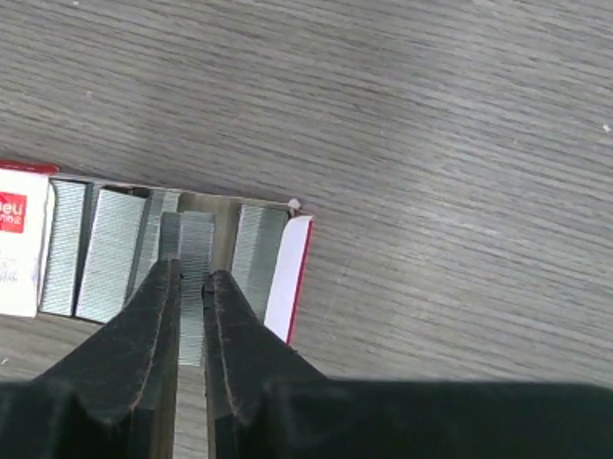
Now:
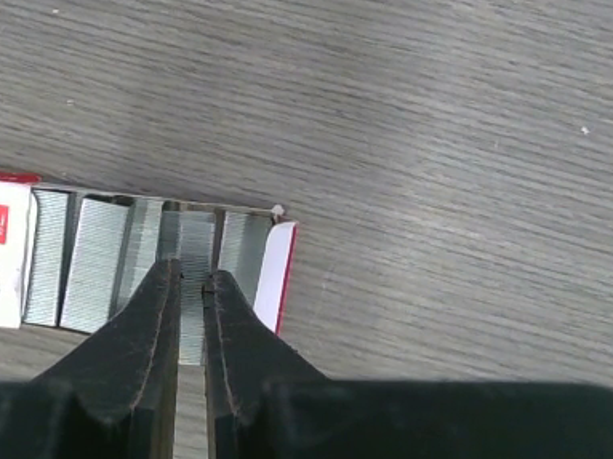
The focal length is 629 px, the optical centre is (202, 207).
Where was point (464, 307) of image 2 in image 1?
[481, 305]
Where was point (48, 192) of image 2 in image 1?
[66, 183]
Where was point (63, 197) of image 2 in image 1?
[80, 188]
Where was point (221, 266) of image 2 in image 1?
[236, 261]
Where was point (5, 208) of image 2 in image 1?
[23, 198]
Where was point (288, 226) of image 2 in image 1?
[304, 220]
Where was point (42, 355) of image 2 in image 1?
[57, 345]
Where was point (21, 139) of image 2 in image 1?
[40, 130]
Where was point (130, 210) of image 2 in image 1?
[147, 201]
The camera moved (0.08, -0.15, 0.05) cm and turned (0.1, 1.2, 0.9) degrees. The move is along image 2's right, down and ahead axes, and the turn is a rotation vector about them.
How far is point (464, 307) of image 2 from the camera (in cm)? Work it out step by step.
Same point in image 1: (481, 305)
Lens distortion: small
With the camera's turn undone = (481, 305) rotated by (-0.1, -1.2, -0.9) degrees = (467, 301)
Shift in y = 301 - 307 = -6 px, too small to triangulate
Depth ≈ 16.8 cm
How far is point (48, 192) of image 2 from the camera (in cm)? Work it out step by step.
Same point in image 1: (66, 183)
Lens distortion: small
With the camera's turn undone = (66, 183) rotated by (-0.1, -1.2, -0.9) degrees = (52, 186)
Shift in y = 186 - 192 = -6 px, too small to triangulate
Depth ≈ 15.9 cm
